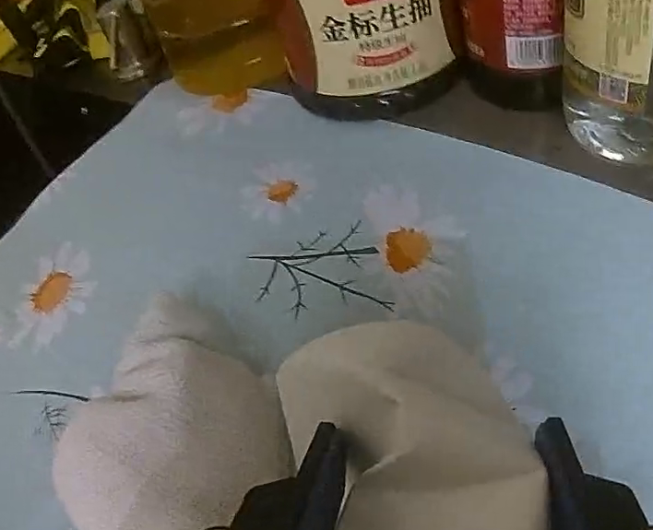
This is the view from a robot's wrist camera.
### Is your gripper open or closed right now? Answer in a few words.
Open, with fingers apart

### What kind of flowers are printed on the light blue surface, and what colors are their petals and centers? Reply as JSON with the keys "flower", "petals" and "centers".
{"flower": "daisy", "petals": "white", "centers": "orange"}

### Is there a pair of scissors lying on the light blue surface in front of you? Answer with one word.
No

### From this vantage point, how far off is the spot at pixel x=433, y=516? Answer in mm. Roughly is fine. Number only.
94

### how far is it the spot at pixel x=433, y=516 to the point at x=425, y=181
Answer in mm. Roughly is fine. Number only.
177

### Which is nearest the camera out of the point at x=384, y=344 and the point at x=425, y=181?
point at x=384, y=344

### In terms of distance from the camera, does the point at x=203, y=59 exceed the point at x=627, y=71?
yes

